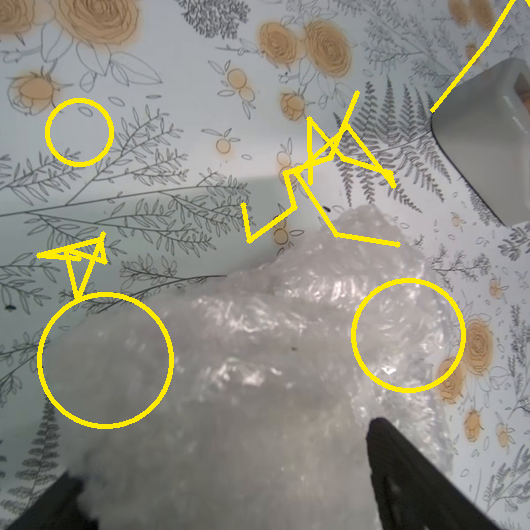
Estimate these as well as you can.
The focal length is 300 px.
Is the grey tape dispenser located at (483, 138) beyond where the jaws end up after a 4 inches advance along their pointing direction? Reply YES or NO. YES
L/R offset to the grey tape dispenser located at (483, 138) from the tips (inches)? 6.9 to the right
